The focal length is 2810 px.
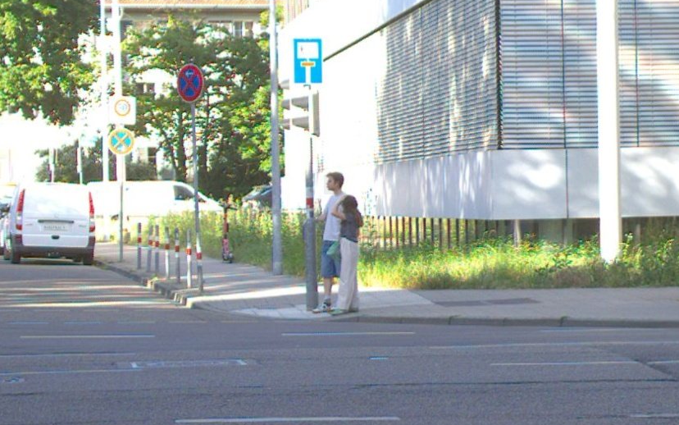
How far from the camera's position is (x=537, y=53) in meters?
47.0

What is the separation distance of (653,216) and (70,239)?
63.8ft

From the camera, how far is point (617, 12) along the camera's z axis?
47135mm

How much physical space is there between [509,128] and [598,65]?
7.93 feet

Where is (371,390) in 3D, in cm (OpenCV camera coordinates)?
(25, 133, 2125)

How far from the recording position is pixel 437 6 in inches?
2292

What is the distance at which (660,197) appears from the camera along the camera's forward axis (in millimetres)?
47108

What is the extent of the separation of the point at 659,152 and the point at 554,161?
5.91 feet

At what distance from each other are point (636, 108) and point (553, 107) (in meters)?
4.05

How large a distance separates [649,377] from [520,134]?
25.1 m

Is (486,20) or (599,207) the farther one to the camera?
(486,20)

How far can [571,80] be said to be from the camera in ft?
154

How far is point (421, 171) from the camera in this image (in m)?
61.3

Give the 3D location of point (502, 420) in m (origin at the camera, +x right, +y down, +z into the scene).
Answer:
(1.08, 1.37, 18.61)

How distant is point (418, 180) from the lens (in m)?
61.3

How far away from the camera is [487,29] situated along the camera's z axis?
5096cm

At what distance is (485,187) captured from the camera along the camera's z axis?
50.8 metres

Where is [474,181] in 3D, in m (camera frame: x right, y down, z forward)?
(2.52, -0.57, 52.43)

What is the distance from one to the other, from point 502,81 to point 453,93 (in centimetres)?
711

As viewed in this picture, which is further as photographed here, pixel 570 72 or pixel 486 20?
pixel 486 20
